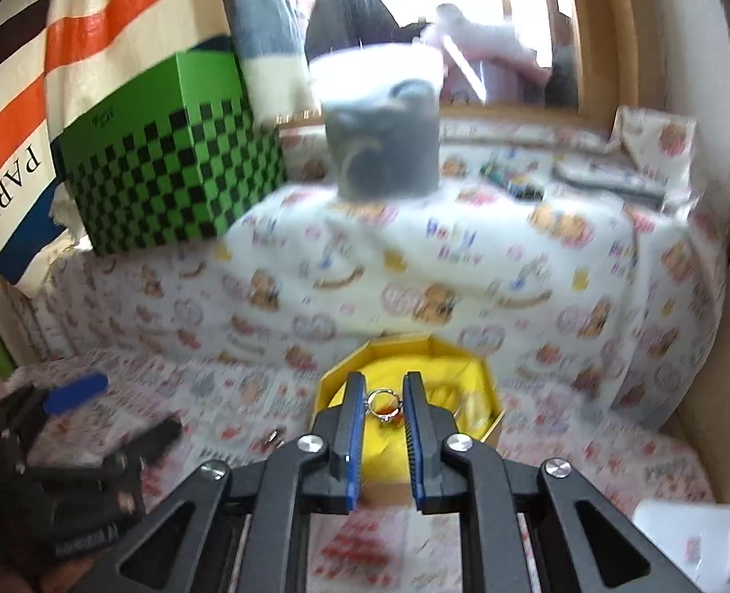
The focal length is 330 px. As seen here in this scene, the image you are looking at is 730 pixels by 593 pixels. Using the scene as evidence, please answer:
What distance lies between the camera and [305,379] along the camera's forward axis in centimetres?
27.1

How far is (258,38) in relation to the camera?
6.60 inches

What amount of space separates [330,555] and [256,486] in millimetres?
131

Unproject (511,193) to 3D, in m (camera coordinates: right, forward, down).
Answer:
(0.098, 0.195, -0.070)

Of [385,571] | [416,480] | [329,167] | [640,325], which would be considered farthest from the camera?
[329,167]

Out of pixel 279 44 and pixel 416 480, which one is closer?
pixel 416 480

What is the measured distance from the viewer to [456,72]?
0.945 ft

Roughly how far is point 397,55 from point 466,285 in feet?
0.503

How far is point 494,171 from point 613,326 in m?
0.158

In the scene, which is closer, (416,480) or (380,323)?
(416,480)

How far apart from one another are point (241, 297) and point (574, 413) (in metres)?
0.285

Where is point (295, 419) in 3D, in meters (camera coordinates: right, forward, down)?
(-0.055, 0.235, 0.095)

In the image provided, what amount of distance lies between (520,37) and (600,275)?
0.280m

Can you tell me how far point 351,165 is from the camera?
0.661 ft

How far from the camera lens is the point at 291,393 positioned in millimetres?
259

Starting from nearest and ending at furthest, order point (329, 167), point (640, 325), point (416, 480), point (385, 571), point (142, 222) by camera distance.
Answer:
1. point (416, 480)
2. point (385, 571)
3. point (640, 325)
4. point (142, 222)
5. point (329, 167)

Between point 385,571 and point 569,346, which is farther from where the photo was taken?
point 569,346

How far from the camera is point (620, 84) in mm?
206

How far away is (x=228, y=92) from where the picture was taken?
186 millimetres

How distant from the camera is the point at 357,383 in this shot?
11.5 centimetres

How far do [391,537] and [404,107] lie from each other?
25.6 cm

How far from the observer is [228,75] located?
0.180 metres

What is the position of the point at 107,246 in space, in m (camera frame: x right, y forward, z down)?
(-0.236, 0.224, -0.046)
